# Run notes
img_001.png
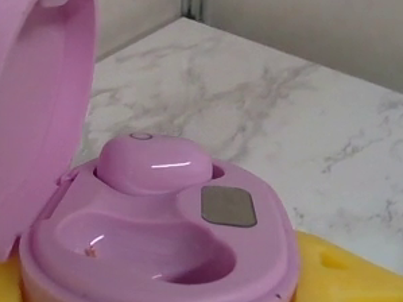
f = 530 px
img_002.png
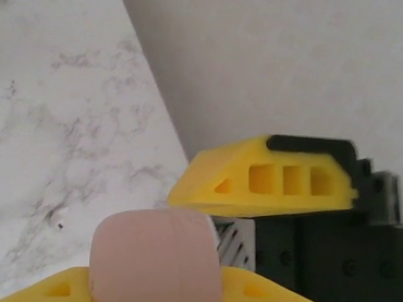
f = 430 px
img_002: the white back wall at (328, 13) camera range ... 0.62 metres.
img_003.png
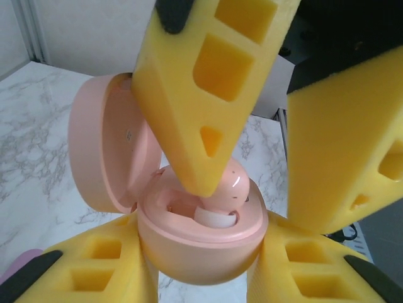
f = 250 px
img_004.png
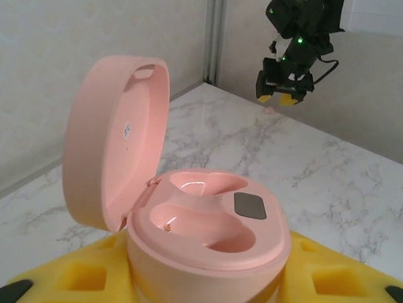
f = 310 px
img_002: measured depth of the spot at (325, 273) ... 0.18 metres.
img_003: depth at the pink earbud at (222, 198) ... 0.06 metres.
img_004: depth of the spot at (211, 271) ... 0.06 metres.
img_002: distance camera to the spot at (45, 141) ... 0.44 metres.
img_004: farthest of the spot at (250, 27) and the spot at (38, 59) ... The spot at (250, 27).
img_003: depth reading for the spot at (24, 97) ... 0.56 metres.
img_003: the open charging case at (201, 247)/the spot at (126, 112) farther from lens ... The spot at (126, 112).
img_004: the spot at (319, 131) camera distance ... 0.68 metres.
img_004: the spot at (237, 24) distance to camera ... 0.76 metres.
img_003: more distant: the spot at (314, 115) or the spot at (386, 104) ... The spot at (314, 115).
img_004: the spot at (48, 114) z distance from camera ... 0.52 metres.
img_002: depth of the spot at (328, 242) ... 0.19 metres.
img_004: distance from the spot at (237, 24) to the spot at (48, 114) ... 0.49 metres.
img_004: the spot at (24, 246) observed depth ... 0.41 metres.
